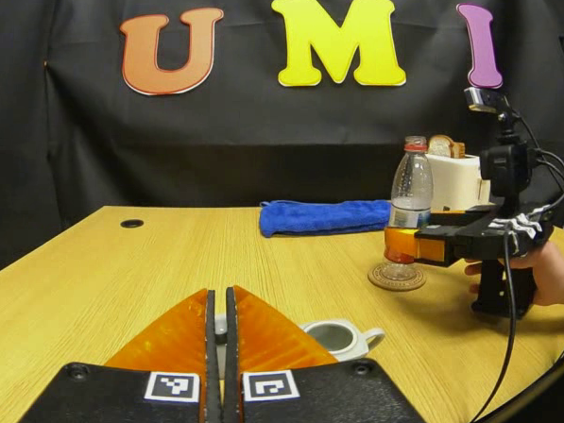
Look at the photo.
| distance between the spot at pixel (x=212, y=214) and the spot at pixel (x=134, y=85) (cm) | 46.1 |
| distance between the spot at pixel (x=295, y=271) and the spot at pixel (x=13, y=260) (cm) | 80.8 |
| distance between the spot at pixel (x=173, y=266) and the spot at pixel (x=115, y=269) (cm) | 9.3 |
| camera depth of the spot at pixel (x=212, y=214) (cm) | 72.4 |
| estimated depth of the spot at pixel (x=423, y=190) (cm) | 36.6 |
